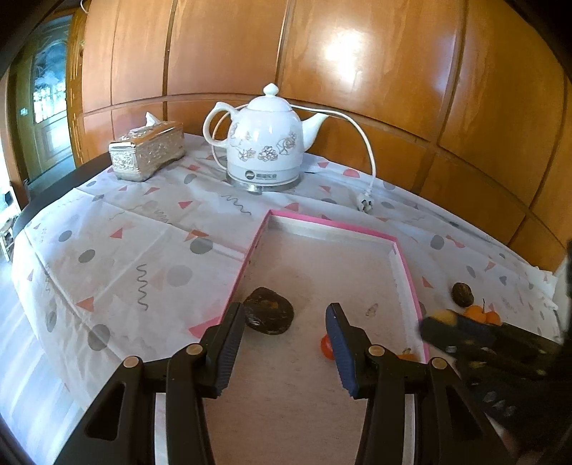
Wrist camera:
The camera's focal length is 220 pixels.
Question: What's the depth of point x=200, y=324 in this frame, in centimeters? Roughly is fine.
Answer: 19 centimeters

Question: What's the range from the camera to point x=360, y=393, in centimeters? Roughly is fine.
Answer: 6 centimeters

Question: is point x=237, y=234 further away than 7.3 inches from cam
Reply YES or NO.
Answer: YES

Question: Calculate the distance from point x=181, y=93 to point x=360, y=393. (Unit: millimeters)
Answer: 744 millimeters

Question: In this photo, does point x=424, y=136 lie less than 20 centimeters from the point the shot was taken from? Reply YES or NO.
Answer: NO

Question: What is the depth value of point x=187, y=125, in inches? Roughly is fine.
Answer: 22 inches

